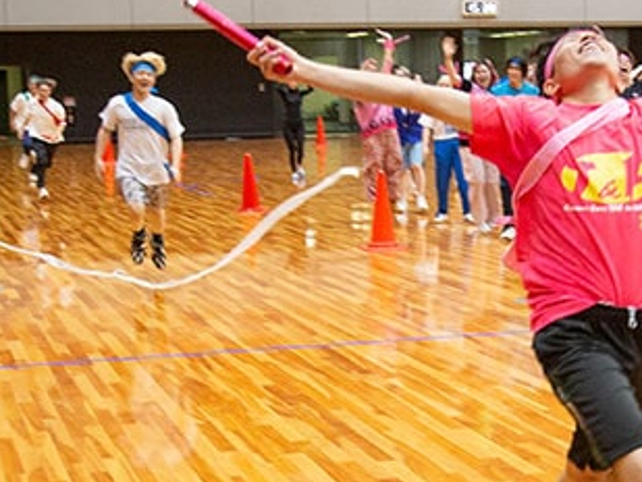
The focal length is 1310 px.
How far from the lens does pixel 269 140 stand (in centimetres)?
3225

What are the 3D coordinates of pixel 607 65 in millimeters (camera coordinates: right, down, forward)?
(818, -499, 3740)

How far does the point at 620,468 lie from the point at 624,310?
1.47 feet

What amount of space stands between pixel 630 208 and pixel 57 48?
28324 millimetres

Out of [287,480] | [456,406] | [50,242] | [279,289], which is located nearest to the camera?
[287,480]

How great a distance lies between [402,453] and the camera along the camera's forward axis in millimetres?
6144

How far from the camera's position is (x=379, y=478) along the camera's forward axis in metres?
5.77

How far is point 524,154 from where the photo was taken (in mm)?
3723

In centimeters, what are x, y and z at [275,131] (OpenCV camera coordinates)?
(-113, -272, 3349)

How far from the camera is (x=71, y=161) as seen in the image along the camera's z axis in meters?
27.6

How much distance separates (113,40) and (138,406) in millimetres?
24540

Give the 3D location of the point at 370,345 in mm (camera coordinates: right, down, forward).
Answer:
(331, 695, 8658)

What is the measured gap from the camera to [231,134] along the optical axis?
107 feet

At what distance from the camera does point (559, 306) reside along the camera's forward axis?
3.64m

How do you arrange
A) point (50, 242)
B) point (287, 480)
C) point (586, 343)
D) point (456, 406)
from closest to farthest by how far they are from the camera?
point (586, 343) < point (287, 480) < point (456, 406) < point (50, 242)

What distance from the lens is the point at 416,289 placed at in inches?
423

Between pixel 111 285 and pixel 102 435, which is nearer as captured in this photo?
pixel 102 435

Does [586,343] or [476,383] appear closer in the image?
[586,343]

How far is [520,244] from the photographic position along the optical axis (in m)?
3.87

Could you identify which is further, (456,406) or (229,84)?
(229,84)

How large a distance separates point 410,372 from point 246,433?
1.49 m

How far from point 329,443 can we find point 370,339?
8.21 ft

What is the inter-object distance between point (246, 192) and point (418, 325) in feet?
25.8
